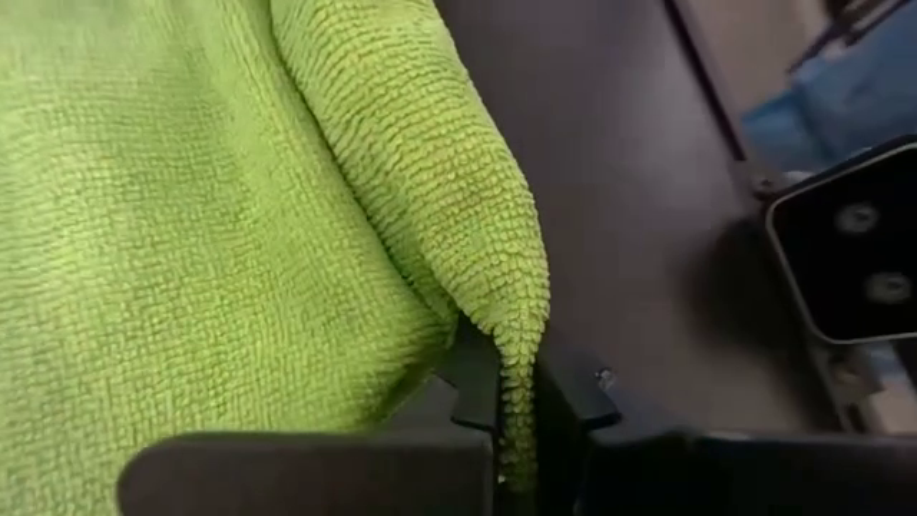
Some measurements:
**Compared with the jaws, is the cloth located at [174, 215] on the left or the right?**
I'm going with left.

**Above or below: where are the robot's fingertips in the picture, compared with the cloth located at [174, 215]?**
The robot's fingertips appear below the cloth located at [174, 215] in the picture.

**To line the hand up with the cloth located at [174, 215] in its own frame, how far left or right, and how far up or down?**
You'd move 7.7 cm left and 2.9 cm up.

